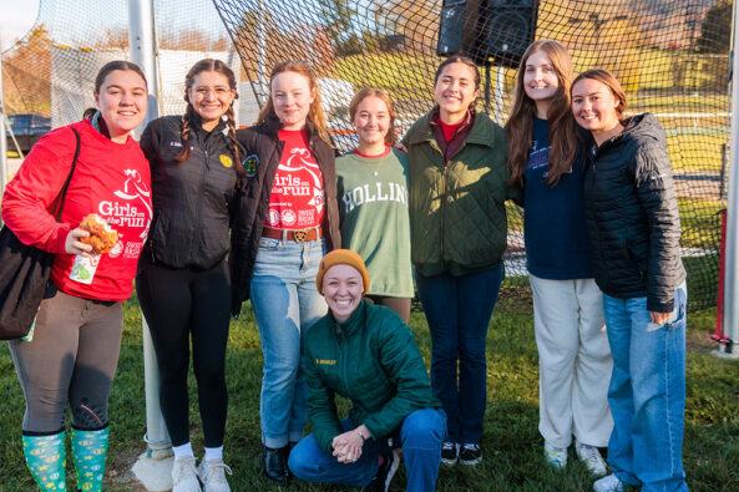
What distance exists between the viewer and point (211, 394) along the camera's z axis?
2.97m

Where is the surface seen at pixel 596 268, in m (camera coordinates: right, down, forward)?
(0.98, 0.10, 2.89)

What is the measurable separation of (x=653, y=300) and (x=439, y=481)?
4.19 ft

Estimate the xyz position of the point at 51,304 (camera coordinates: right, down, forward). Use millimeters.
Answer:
(-1179, 217, 2425)

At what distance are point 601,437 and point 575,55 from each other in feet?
9.32

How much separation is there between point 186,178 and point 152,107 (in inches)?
22.7

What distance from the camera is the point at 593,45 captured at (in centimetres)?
474

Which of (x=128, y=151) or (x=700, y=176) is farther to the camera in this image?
(x=700, y=176)

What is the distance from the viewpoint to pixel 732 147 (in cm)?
486

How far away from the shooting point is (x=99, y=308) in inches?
102

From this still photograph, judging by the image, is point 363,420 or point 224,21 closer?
point 363,420

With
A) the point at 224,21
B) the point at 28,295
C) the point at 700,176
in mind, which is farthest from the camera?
the point at 700,176

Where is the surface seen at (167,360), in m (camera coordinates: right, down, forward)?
(-0.88, 0.50, 2.85)

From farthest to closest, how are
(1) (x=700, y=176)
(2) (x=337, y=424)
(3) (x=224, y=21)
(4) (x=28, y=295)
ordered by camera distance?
(1) (x=700, y=176) → (3) (x=224, y=21) → (2) (x=337, y=424) → (4) (x=28, y=295)

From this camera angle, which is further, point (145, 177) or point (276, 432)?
point (276, 432)

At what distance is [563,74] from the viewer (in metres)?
3.00

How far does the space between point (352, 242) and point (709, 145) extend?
17.2 feet

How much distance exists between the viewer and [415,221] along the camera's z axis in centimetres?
322

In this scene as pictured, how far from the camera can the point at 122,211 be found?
2.49m

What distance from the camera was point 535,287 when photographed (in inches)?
128

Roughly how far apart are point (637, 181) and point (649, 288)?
433 mm

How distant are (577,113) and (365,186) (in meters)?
0.98

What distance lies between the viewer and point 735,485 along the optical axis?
3.02 metres
